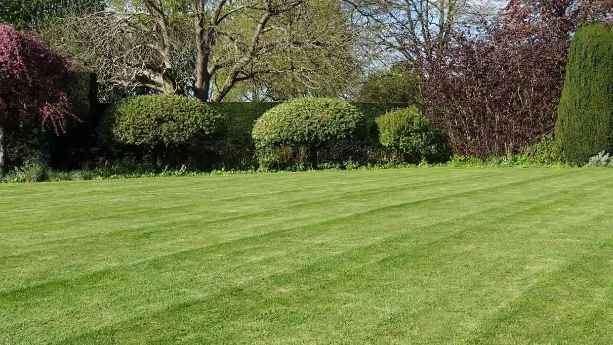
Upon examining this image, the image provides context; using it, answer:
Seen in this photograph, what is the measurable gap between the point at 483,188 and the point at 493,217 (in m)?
2.62

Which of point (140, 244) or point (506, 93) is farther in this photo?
point (506, 93)

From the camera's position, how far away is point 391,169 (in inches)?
551

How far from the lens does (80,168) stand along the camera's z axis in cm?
1408

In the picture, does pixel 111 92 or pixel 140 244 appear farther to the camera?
pixel 111 92

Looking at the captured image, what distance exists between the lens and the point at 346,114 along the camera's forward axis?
48.5ft

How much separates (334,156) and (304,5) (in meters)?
7.43

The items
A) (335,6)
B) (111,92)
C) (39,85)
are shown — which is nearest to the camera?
(39,85)

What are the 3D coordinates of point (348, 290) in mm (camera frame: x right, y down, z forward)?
(252, 696, 3604)

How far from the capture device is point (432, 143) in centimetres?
1582

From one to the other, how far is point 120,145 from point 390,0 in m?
16.1

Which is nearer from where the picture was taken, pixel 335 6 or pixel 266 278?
pixel 266 278

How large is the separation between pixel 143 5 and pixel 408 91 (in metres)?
11.0

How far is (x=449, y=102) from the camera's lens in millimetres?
15782

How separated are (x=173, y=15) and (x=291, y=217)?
836 inches

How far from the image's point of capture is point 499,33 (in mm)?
15822

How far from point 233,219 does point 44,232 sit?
172 cm

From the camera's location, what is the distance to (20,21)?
25.0m

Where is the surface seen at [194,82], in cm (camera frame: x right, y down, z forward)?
(-395, -320, 2123)

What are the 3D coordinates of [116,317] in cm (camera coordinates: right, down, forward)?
(-98, 74, 313)

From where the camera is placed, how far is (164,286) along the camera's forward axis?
365 centimetres

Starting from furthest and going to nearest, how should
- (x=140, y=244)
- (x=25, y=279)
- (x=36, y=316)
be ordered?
(x=140, y=244), (x=25, y=279), (x=36, y=316)

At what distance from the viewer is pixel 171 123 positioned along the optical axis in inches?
543
